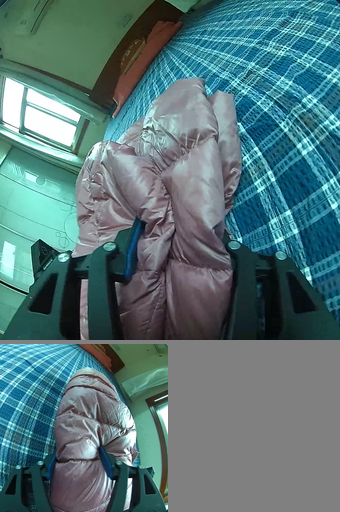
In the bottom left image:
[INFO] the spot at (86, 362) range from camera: 382 millimetres
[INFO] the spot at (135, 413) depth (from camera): 850 millimetres
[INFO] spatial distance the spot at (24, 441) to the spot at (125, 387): 982 millimetres
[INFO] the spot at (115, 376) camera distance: 1346 millimetres
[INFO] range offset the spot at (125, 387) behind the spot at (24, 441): 637 millimetres
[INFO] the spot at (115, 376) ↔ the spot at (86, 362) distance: 1349 millimetres
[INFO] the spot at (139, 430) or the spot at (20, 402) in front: the spot at (20, 402)
